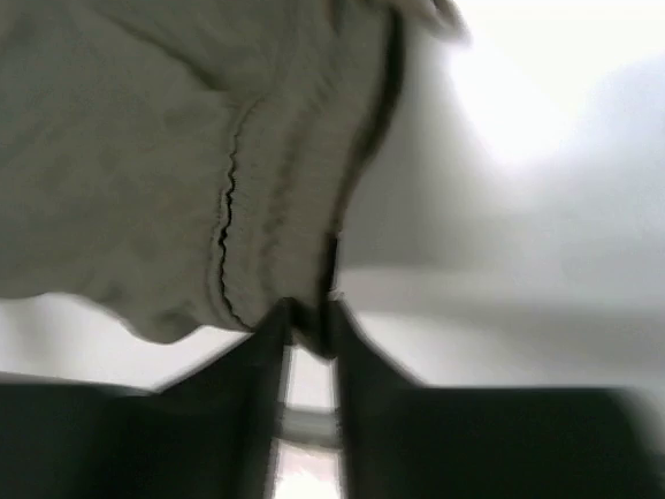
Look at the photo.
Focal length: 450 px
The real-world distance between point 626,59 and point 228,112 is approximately 16.9 cm.
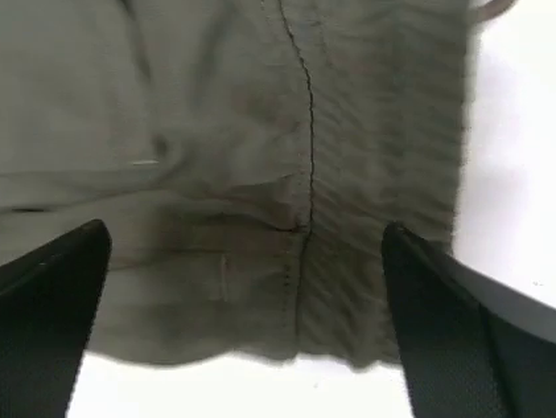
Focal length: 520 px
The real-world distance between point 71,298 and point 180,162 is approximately 6.9 cm.
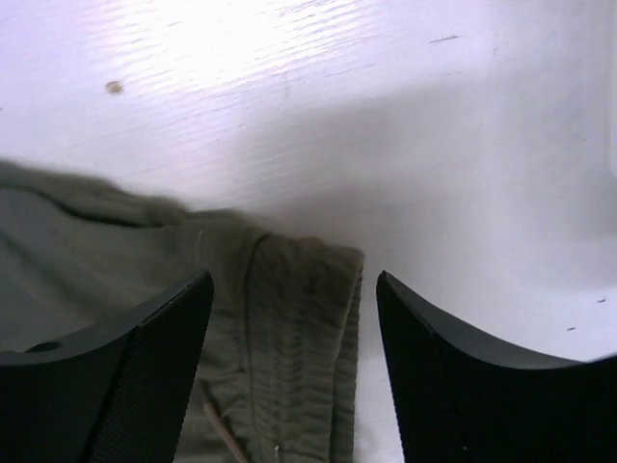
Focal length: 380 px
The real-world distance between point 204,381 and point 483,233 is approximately 16.9 cm.
